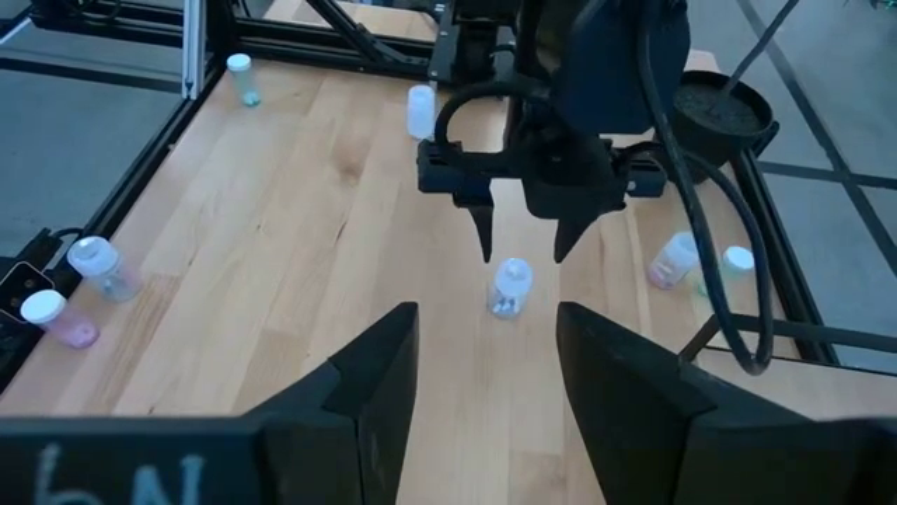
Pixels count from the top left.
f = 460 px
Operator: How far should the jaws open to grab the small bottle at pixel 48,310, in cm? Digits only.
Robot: 2.8
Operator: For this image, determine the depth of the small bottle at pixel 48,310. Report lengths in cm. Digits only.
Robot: 35.3
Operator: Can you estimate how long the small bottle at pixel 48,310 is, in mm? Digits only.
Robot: 62
